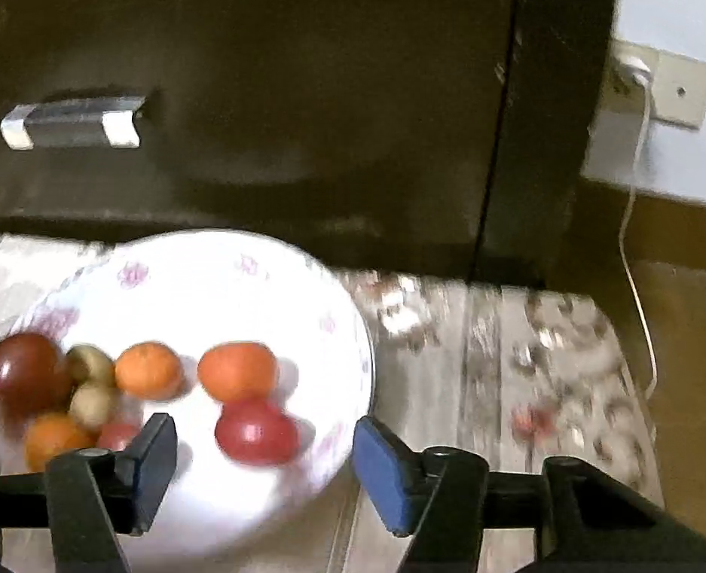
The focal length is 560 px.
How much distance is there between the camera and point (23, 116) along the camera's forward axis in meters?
0.259

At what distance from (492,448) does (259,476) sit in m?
0.102

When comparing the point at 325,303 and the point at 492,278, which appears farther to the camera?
the point at 492,278

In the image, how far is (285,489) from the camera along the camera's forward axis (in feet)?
0.653

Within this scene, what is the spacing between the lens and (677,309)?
0.683 m

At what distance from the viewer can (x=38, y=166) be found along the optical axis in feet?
0.981

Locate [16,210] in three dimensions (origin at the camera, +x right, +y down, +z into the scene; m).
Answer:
(-0.225, -0.053, 0.327)

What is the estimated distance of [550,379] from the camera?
0.860ft

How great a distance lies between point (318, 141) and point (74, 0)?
0.473 ft

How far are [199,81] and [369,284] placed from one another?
138mm

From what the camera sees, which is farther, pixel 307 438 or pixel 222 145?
pixel 222 145

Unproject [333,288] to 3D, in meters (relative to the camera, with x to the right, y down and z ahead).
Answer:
(-0.009, 0.001, 0.260)

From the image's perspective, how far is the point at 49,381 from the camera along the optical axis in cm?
20.8

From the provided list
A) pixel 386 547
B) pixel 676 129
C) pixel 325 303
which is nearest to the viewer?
pixel 386 547

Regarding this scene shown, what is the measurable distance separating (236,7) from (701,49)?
600 millimetres

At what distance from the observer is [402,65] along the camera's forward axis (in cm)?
23.8

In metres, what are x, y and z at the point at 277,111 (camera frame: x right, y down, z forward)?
(-0.035, -0.085, 0.262)

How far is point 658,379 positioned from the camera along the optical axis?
0.600 m

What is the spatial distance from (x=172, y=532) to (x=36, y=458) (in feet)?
0.209

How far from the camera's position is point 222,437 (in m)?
0.210

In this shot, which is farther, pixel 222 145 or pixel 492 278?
pixel 492 278

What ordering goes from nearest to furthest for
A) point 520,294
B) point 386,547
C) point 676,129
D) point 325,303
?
point 386,547 < point 325,303 < point 520,294 < point 676,129

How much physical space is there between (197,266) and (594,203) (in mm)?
581
